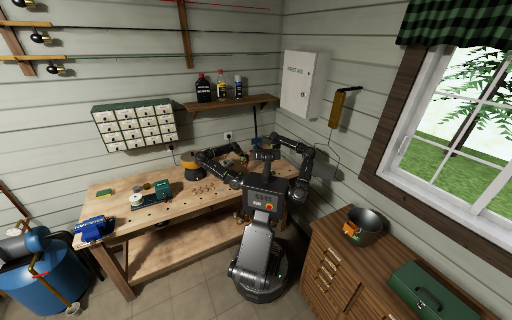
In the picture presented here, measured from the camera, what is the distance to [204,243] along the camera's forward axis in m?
1.90

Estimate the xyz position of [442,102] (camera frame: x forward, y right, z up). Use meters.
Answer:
(4.716, 4.477, 1.380)

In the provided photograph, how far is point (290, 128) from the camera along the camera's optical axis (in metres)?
1.99

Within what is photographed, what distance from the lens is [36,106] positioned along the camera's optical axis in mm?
1251

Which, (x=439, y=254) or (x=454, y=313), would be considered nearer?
(x=454, y=313)

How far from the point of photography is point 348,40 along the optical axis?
4.045 ft

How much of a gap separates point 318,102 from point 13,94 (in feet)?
6.46

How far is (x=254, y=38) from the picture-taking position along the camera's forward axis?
5.486 feet

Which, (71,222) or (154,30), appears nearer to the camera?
(154,30)

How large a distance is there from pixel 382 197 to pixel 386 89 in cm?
67.0

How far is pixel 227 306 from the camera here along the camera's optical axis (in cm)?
167.0

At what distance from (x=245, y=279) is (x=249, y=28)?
1.88 metres

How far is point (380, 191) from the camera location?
126.0 cm

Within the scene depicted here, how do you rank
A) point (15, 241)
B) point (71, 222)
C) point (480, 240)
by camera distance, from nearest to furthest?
point (480, 240) < point (15, 241) < point (71, 222)

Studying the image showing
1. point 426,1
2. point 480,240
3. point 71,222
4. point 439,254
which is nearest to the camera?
point 426,1

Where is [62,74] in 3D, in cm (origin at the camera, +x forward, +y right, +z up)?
(123.6, -121.7, 53.8)

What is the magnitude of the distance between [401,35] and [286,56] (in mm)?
814

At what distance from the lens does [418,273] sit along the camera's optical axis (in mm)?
964

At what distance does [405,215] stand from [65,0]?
7.590 ft

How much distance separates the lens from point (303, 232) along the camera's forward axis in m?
2.22

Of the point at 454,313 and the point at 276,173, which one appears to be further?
the point at 276,173

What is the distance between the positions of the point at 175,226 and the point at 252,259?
44.04 inches

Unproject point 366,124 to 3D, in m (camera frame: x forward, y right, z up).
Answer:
(1.258, 0.708, 0.227)
